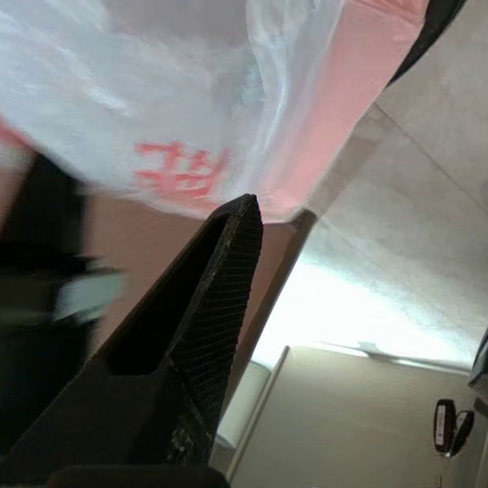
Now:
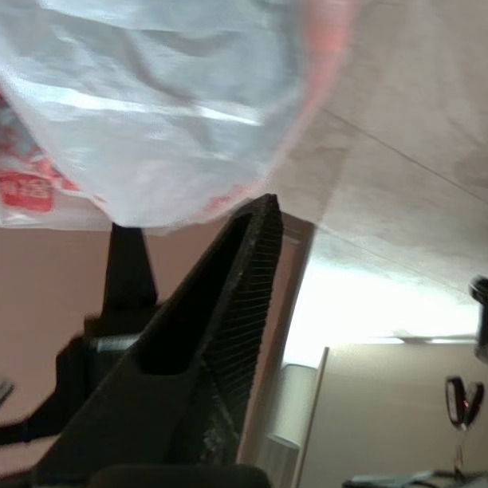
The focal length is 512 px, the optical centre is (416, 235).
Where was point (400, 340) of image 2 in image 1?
[365, 353]
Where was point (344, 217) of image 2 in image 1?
[350, 214]
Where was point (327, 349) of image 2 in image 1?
[287, 349]
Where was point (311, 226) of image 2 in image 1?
[312, 218]
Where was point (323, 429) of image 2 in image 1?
[266, 433]
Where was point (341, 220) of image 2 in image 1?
[346, 217]
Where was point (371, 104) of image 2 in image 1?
[418, 102]
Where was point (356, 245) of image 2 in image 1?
[351, 247]
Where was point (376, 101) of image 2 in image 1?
[425, 100]
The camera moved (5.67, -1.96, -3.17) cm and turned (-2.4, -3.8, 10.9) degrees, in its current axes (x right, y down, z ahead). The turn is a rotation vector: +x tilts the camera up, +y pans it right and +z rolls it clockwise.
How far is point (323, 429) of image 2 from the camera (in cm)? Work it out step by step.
Same point in image 1: (266, 433)
Lens distortion: small
With the camera's turn undone = (266, 433) rotated by (2.4, 3.8, -10.9) degrees = (341, 427)
Shift in x = 341 - 323 = 18 px
Pixels from centre = 341 - 416 = -75 px
Depth = (focal length · move right - pixels from centre · move ahead) / shift = (512 · 5.67 - (-75) · (-3.17)) / 18 = (2903.04 - 237.75) / 18 = 2665.29 / 18 = 148.1 cm
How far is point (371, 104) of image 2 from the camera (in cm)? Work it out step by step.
Same point in image 1: (418, 102)
Lens distortion: small
With the camera's turn undone = (418, 102) rotated by (2.4, 3.8, -10.9) degrees = (424, 78)
Shift in x = 424 - 371 = 53 px
Pixels from centre = 424 - 416 = 8 px
Depth = (focal length · move right - pixels from centre · move ahead) / shift = (512 · 5.67 - 8 · (-3.17)) / 53 = (2903.04 - (-25.36)) / 53 = 2928.4 / 53 = 55.3 cm
